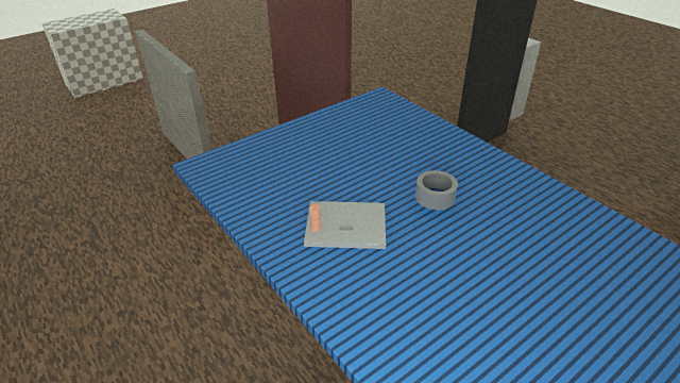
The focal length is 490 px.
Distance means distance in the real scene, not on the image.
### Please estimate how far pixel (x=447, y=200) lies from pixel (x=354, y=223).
10 in

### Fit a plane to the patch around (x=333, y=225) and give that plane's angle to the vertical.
90°

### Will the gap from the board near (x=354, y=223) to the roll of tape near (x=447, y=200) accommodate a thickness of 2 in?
yes

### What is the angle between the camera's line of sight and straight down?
52°

